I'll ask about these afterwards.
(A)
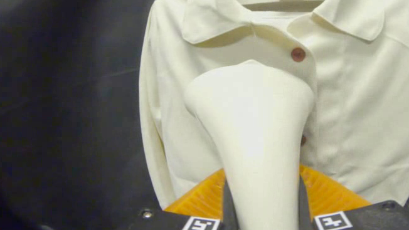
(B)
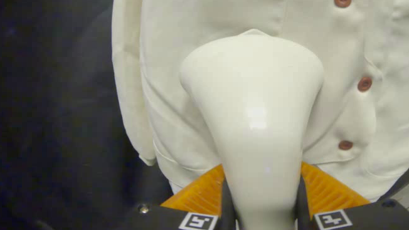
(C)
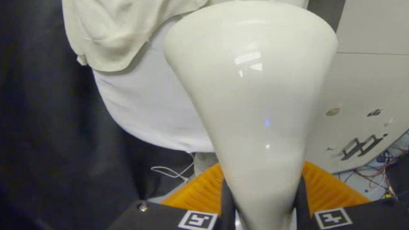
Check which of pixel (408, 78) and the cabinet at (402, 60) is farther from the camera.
pixel (408, 78)
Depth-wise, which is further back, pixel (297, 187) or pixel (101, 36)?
pixel (101, 36)
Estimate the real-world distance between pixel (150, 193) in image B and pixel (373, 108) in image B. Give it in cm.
55.2
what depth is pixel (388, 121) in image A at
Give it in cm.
15.5
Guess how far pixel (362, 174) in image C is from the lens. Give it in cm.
96.6
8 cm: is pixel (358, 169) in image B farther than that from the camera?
yep
